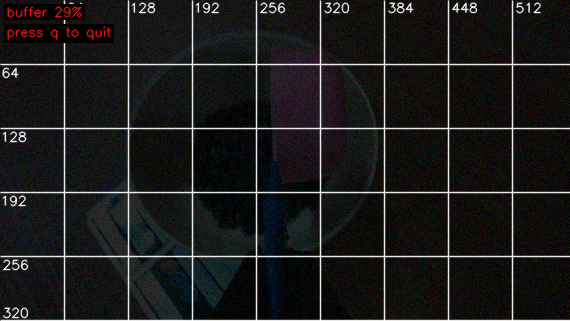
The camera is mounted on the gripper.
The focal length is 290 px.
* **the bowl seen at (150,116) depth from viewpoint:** 20.8 centimeters
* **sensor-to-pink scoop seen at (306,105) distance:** 12.4 centimeters
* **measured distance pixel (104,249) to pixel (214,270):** 10.1 centimeters
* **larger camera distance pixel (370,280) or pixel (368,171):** Pixel (370,280)
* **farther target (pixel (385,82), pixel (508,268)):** Pixel (385,82)
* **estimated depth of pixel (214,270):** 23.9 centimeters
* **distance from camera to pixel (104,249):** 25.2 centimeters
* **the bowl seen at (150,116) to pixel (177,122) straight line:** 2.8 centimeters
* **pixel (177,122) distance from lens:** 23.4 centimeters
